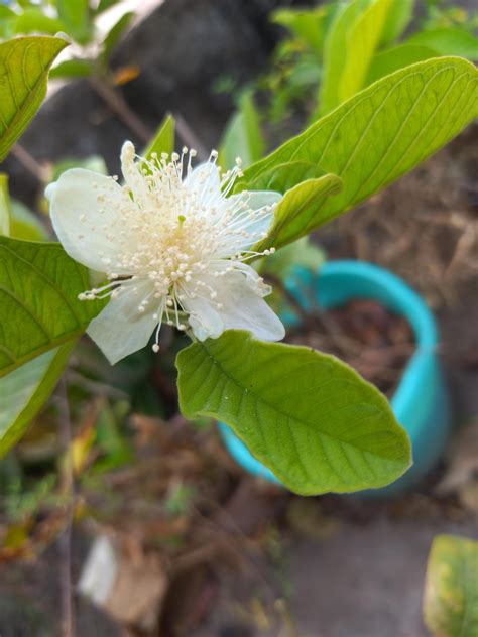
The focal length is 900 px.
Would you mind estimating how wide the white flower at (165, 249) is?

4.3 centimeters

